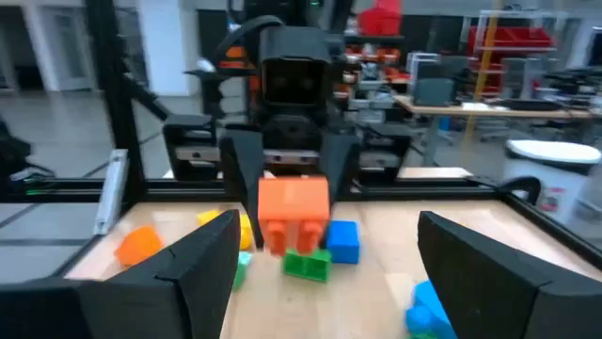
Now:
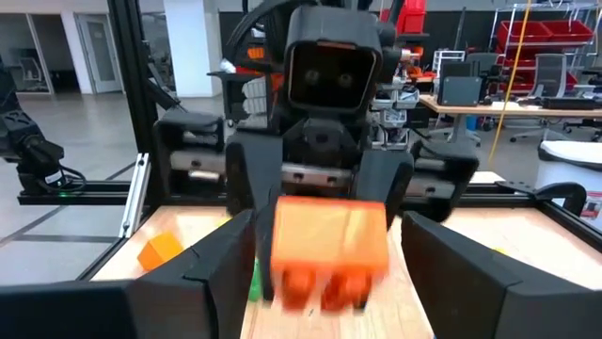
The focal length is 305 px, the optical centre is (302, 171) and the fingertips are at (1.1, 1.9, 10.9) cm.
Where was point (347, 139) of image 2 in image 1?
[313, 129]
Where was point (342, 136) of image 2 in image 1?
[309, 126]
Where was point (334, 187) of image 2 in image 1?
[305, 165]
